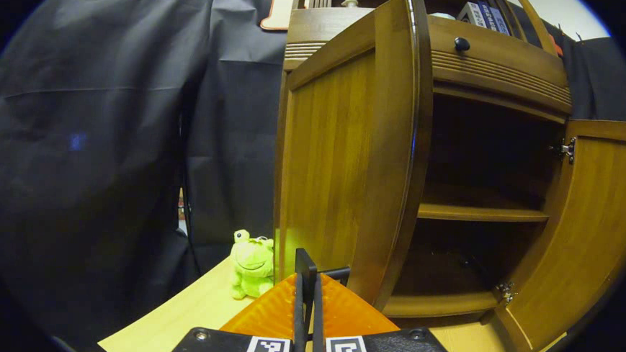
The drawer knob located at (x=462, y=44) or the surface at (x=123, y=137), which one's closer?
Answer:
The drawer knob located at (x=462, y=44).
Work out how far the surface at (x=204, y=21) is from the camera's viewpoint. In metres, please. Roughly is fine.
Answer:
Around 0.53 m.
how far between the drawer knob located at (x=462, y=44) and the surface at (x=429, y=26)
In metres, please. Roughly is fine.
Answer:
Around 0.05 m.
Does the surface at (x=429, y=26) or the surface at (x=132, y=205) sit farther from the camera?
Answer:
The surface at (x=132, y=205).
